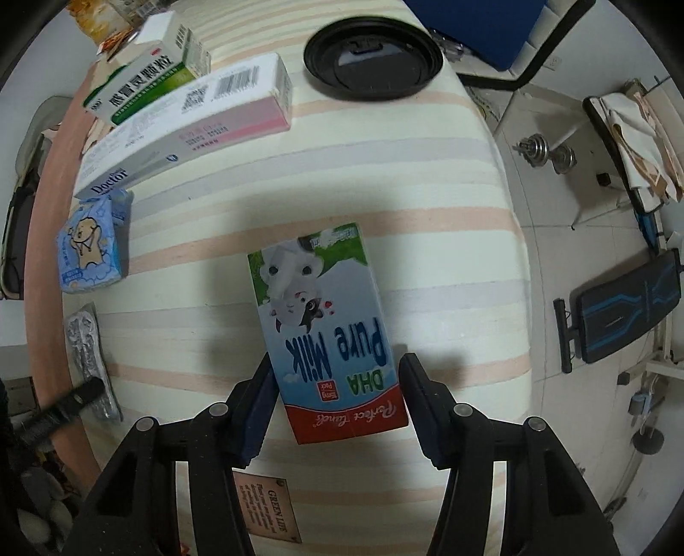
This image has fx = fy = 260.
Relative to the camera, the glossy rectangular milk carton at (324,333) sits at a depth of 0.097 metres.
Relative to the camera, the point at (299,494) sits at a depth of 0.138 metres.
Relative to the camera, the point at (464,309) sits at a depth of 0.131 metres.
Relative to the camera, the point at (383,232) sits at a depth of 0.138 metres.
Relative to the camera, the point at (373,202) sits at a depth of 0.139 metres.
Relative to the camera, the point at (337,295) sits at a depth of 0.098 metres.
